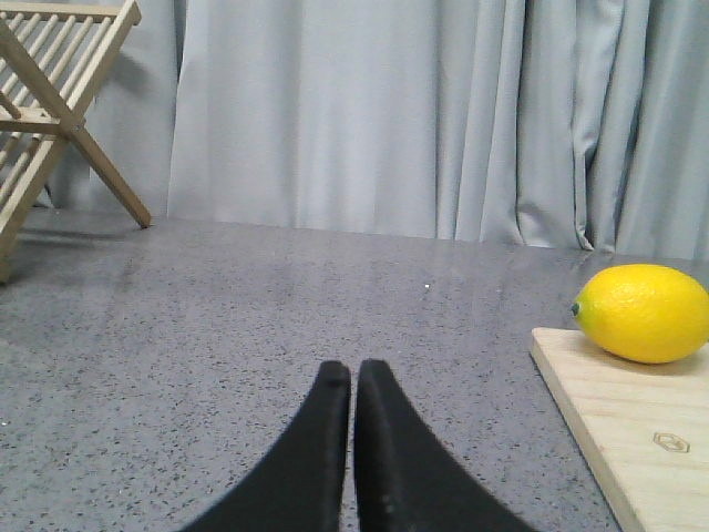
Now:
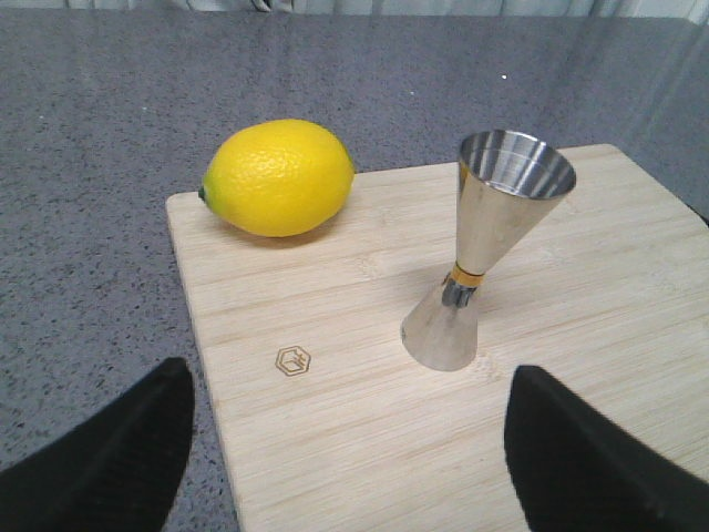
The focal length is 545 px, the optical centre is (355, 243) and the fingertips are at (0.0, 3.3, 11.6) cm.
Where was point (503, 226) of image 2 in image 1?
out of view
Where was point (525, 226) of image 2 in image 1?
out of view
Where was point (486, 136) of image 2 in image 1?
out of view
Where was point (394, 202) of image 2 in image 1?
out of view
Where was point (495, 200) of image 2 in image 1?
out of view
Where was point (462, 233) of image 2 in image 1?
out of view
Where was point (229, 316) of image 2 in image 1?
[601, 401]
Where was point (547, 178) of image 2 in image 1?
out of view
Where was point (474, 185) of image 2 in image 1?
out of view
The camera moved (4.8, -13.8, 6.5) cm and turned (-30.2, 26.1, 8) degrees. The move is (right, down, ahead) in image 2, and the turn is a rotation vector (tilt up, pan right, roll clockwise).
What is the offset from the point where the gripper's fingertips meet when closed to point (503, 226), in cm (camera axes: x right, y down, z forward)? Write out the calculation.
Match in image 1: out of view, so can't triangulate
Depth ~ 21.4 cm
Right of the camera = (x - centre x) * depth / focal length = (503 - 355) * 21.4 / 545 = 5.8 cm
Down from the camera = (y - centre y) * depth / focal length = (226 - 243) * 21.4 / 545 = -0.7 cm
Offset = (right, down, depth) - fingertips = (5.8, -0.7, 21.4) - (0.0, 3.3, 11.6) = (5.8, -4.0, 9.8) cm
Is that point where the fingertips would close? no
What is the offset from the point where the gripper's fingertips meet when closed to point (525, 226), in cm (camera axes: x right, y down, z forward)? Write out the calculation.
Match in image 1: out of view, so can't triangulate
Depth ~ 21.5 cm
Right of the camera = (x - centre x) * depth / focal length = (525 - 355) * 21.5 / 545 = 6.7 cm
Down from the camera = (y - centre y) * depth / focal length = (226 - 243) * 21.5 / 545 = -0.7 cm
Offset = (right, down, depth) - fingertips = (6.7, -0.7, 21.5) - (0.0, 3.3, 11.6) = (6.7, -4.0, 9.9) cm
Is that point where the fingertips would close? no
